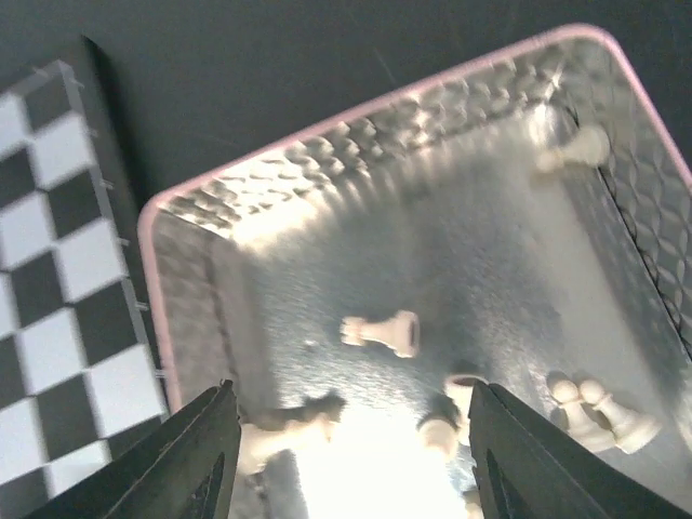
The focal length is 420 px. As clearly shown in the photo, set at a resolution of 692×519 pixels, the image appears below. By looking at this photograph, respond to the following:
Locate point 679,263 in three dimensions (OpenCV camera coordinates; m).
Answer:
(0.109, 0.001, 0.134)

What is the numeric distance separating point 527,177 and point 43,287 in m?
0.228

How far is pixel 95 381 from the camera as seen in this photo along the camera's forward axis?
0.188 metres

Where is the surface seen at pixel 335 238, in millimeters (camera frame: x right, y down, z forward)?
(-3, -10, 187)

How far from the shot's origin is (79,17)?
9.82 inches

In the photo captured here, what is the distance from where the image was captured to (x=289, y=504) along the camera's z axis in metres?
0.172

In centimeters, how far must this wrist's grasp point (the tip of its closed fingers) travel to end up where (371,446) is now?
8.5

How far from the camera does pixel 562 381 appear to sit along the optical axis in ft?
0.503

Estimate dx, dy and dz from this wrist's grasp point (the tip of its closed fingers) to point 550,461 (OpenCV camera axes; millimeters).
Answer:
(27, -5, -36)

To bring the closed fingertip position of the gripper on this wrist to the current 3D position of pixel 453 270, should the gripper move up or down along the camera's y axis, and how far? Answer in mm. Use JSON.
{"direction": "up", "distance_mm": 29}

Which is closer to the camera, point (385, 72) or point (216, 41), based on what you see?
point (385, 72)

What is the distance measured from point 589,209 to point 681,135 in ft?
0.152

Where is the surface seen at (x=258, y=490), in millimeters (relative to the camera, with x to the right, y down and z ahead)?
(-34, 94, 172)

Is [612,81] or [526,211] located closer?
[612,81]

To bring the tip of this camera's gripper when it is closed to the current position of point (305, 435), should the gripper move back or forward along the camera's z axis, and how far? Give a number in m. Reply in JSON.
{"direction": "forward", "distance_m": 0.068}

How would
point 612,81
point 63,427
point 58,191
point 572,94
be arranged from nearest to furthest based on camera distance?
1. point 612,81
2. point 572,94
3. point 63,427
4. point 58,191

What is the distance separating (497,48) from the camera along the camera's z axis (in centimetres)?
18.7

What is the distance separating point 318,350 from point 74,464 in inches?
4.70

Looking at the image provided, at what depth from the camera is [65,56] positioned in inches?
8.96

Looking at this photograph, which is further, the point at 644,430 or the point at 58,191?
the point at 58,191

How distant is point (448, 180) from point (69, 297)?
183 mm

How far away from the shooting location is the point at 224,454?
0.278ft

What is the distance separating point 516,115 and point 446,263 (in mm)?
69

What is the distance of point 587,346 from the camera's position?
0.514 ft

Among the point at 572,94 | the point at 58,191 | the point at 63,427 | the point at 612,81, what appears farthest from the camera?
the point at 58,191

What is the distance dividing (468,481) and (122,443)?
14.4 cm

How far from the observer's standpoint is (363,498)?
167 mm
